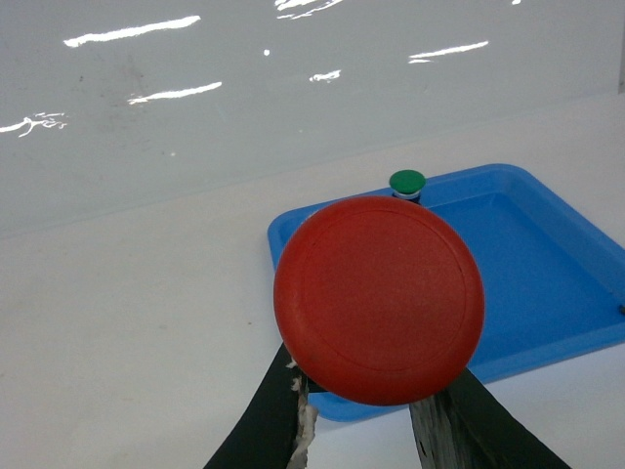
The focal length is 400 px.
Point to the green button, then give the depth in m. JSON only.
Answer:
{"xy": [407, 181], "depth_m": 0.412}

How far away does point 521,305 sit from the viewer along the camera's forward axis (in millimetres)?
368

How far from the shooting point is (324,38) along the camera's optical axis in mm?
563

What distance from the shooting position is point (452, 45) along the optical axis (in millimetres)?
605

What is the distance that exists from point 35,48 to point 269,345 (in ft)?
1.58

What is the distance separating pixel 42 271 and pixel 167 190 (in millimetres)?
196

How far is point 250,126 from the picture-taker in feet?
1.93

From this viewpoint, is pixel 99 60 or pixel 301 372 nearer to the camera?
pixel 301 372

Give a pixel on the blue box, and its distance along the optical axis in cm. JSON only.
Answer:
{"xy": [527, 225], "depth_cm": 45.1}

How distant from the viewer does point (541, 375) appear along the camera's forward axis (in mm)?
317

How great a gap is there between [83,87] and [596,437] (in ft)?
2.20

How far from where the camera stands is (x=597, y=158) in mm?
540

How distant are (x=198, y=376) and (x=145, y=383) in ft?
0.17

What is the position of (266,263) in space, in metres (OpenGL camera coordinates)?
(-0.065, -0.021, -0.459)

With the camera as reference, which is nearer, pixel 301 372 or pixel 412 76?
pixel 301 372

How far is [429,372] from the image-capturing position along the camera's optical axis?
0.205 ft

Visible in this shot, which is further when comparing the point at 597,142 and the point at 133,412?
the point at 597,142

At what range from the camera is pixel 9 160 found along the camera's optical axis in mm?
542

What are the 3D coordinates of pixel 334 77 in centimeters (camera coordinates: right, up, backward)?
(1.8, 25.0, -58.8)
